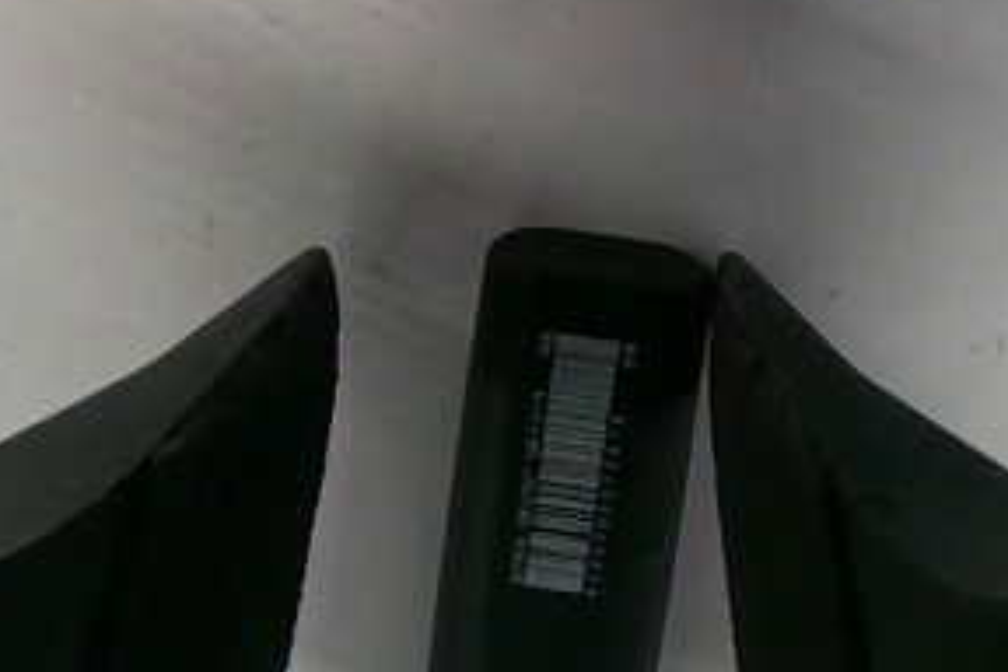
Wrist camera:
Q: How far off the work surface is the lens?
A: The lens's height over the work surface is 12.8 cm.
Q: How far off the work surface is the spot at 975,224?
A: Relative to the work surface, the height of the spot at 975,224 is 0.0 cm.
